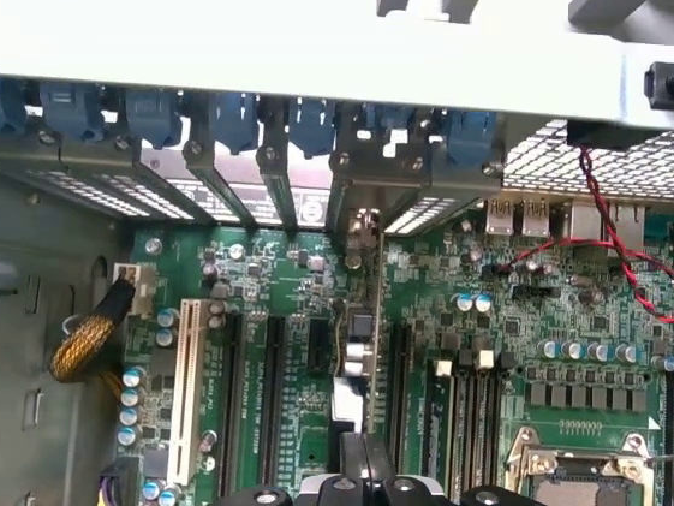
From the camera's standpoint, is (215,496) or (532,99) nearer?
(532,99)

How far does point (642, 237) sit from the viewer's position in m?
0.22

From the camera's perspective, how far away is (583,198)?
0.22 meters

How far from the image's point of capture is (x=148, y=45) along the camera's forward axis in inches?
3.48

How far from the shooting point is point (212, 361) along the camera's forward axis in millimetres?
230

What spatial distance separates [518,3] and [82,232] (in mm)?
258

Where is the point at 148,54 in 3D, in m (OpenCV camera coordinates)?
(-0.035, -0.037, 0.088)

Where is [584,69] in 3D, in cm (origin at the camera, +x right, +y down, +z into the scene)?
(4.8, -3.6, 9.3)

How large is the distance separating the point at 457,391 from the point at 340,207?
11.8 cm

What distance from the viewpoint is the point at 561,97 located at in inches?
3.64

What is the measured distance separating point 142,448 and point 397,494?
174 millimetres

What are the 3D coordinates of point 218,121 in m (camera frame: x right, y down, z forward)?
(-0.030, -0.032, 0.118)

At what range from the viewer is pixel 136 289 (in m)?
0.21

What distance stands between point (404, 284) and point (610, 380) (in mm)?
116

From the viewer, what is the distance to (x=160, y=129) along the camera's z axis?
0.391 ft

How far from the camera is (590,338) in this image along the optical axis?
0.24 m

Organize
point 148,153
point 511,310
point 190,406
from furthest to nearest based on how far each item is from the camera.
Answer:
1. point 511,310
2. point 190,406
3. point 148,153

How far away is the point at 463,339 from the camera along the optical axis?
9.35 inches

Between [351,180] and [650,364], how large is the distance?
206mm

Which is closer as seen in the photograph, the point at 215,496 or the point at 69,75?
the point at 69,75

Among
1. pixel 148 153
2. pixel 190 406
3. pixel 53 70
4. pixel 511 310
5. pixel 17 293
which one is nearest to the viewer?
pixel 53 70

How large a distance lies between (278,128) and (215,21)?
4.2cm

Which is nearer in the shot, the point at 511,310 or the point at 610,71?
the point at 610,71
